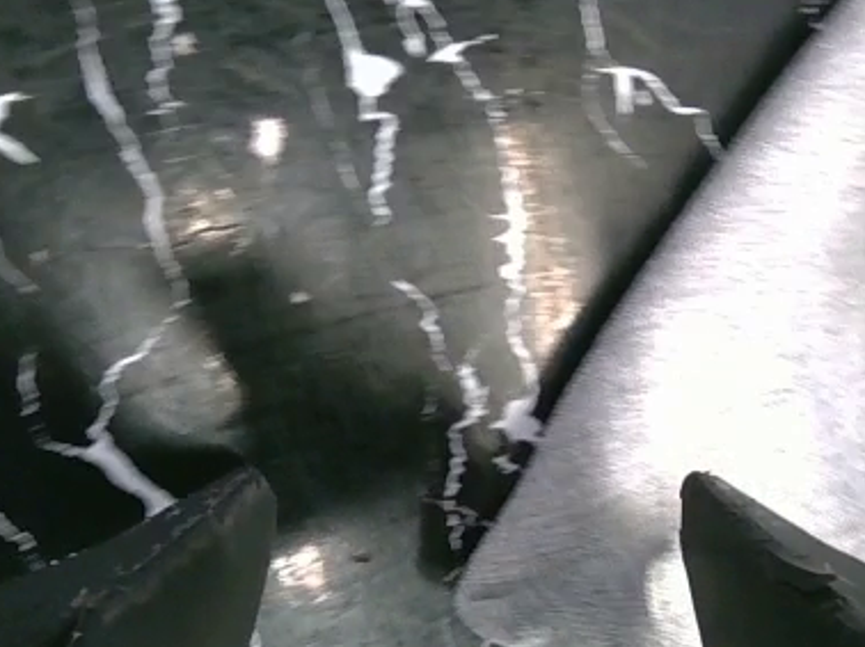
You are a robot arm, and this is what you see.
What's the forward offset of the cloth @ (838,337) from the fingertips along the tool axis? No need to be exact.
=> That'd be 5 centimeters.
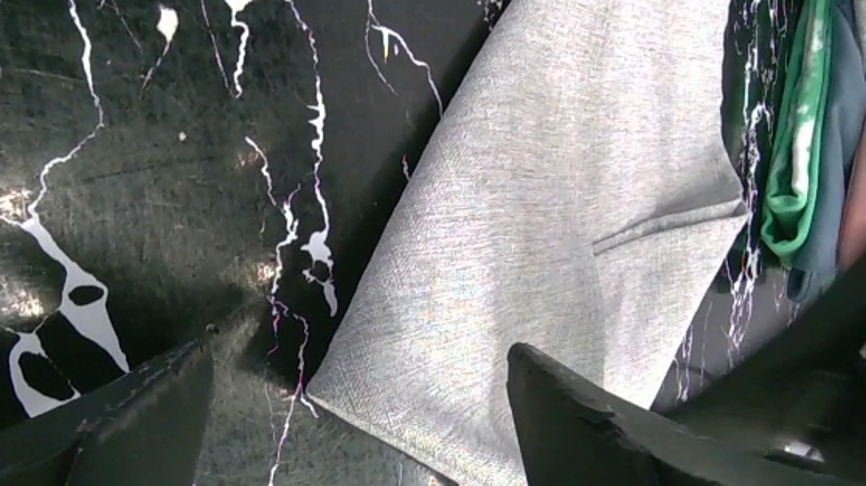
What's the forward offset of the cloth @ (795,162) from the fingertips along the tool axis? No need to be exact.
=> That'd be 27 centimeters.
